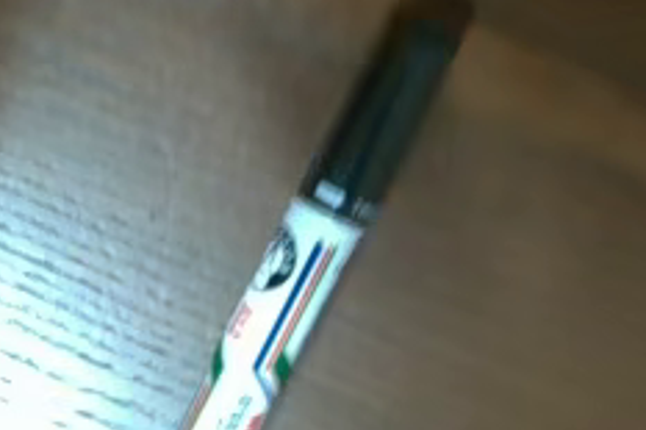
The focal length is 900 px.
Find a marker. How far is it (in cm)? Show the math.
Location: (336, 206)
Endpoints: (247, 292), (311, 325)
Span in the image = √((311 − 247)² + (325 − 292)²) = 72 px
Real span ≈ 1.4 cm
Depth = focal length × real span ÷ span in the image = 900 × 1.4 ÷ 72 = 17.5 cm
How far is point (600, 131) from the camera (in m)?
0.171
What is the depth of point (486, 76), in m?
0.172
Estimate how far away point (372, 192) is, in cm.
16.7
